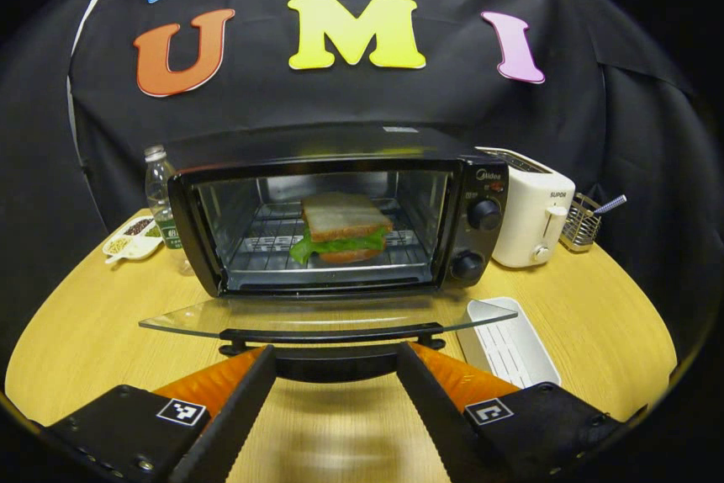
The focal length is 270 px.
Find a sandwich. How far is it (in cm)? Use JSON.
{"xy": [348, 226], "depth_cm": 29.3}
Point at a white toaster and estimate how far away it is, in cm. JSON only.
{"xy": [539, 188], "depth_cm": 26.6}
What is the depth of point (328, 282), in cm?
29.2
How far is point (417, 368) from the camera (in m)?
0.11
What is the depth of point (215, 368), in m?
0.11
